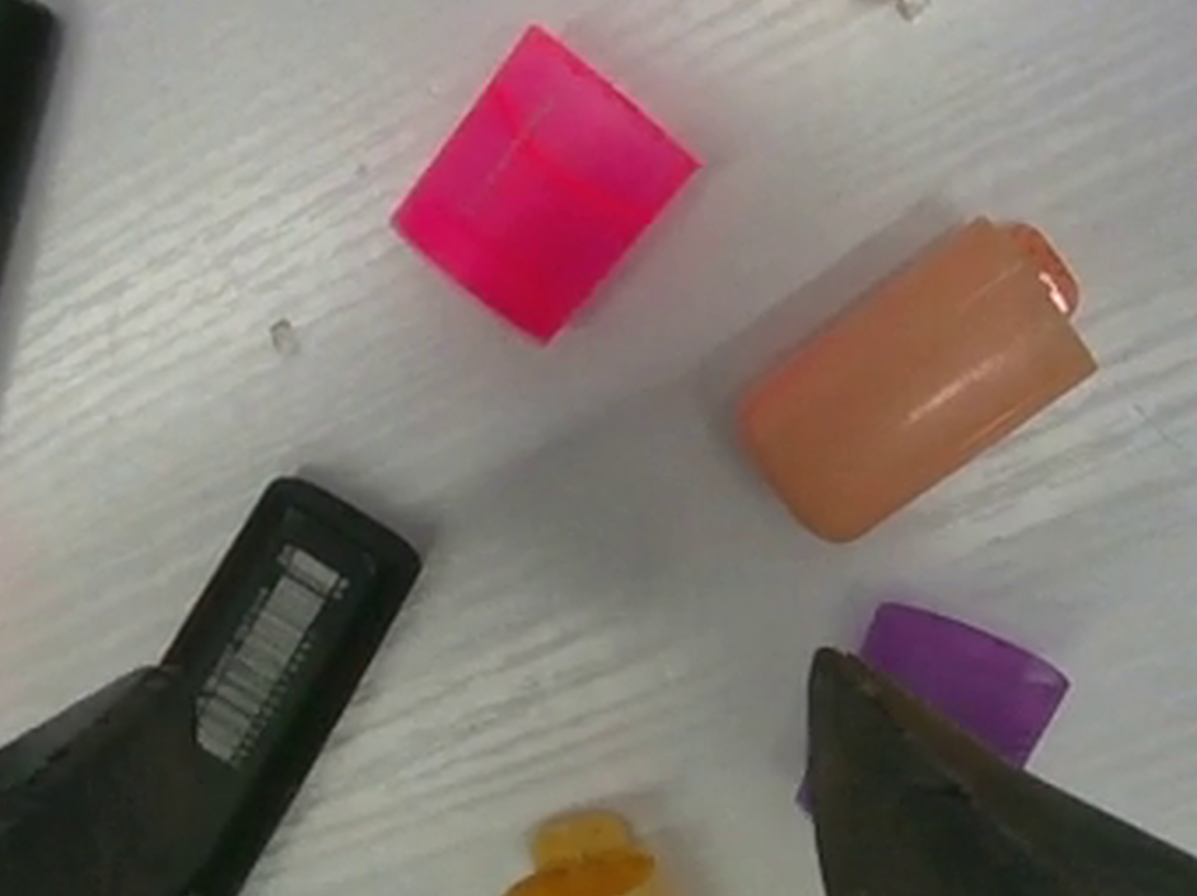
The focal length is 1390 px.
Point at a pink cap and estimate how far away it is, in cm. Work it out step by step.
Location: (558, 173)
Edges: (463, 286), (618, 92)
Size in the image = √((618 - 463)² + (286 - 92)²) = 248 px
Real size ≈ 3.0 cm
Distance = focal length · real size / size in the image = 1390 · 3.0 / 248 = 16.8 cm
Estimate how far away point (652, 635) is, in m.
0.20
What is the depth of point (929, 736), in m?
0.12
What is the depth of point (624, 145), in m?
0.17
